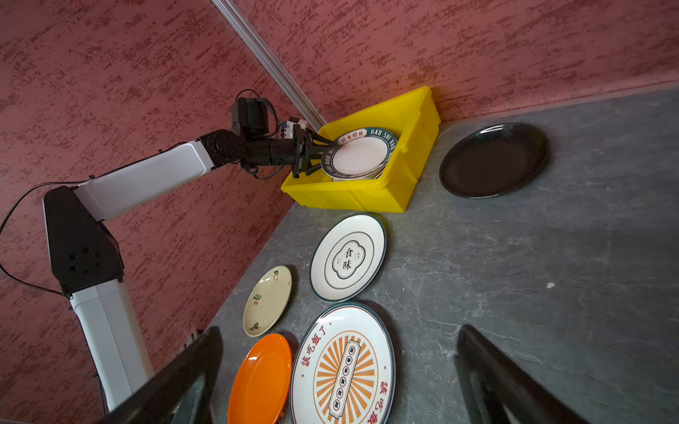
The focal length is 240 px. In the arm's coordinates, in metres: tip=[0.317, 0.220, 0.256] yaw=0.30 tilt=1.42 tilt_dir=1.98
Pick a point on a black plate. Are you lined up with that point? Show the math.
Black plate: at (498, 158)
Where the gripper would land if lowered vertically: below the picture
Offset right in the picture ≈ 0.166 m
Offset up in the picture ≈ 0.303 m
Picture right, in the arm's axes = (cos(yaw), sin(yaw)) = (cos(0.30), sin(0.30)) = (0.955, 0.296)
Picture up, in the arm's axes = (-sin(yaw), cos(yaw)) = (-0.296, 0.955)
Move = offset right · picture right + offset up · picture up = 0.166 · (0.955, 0.296) + 0.303 · (-0.296, 0.955) = (0.069, 0.339) m
Goal = tip + move = (0.317, 0.220) + (0.069, 0.339) = (0.386, 0.559) m
Distance to move = √(0.069² + 0.339²) = 0.346 m
Lined up (within 0.02 m)? 0.346 ≥ 0.02, so no
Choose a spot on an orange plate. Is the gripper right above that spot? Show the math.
Orange plate: at (258, 399)
Where the gripper would land if lowered vertically: below the picture
Offset right in the picture ≈ -0.340 m
Offset up in the picture ≈ 0.091 m
Picture right, in the arm's axes = (cos(yaw), sin(yaw)) = (cos(0.30), sin(0.30)) = (0.955, 0.296)
Picture up, in the arm's axes = (-sin(yaw), cos(yaw)) = (-0.296, 0.955)
Move = offset right · picture right + offset up · picture up = -0.340 · (0.955, 0.296) + 0.091 · (-0.296, 0.955) = (-0.352, -0.014) m
Goal = tip + move = (0.317, 0.220) + (-0.352, -0.014) = (-0.035, 0.206) m
Distance to move = √((-0.352)² + (-0.014)²) = 0.352 m
Lined up (within 0.02 m)? 0.352 ≥ 0.02, so no
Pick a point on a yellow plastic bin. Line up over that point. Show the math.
Yellow plastic bin: at (418, 128)
Where the gripper would land if lowered vertically: below the picture
Offset right in the picture ≈ 0.089 m
Offset up in the picture ≈ 0.394 m
Picture right, in the arm's axes = (cos(yaw), sin(yaw)) = (cos(0.30), sin(0.30)) = (0.955, 0.296)
Picture up, in the arm's axes = (-sin(yaw), cos(yaw)) = (-0.296, 0.955)
Move = offset right · picture right + offset up · picture up = 0.089 · (0.955, 0.296) + 0.394 · (-0.296, 0.955) = (-0.032, 0.403) m
Goal = tip + move = (0.317, 0.220) + (-0.032, 0.403) = (0.285, 0.623) m
Distance to move = √((-0.032)² + 0.403²) = 0.404 m
Already lined up (within 0.02 m)? 0.404 ≥ 0.02, so no
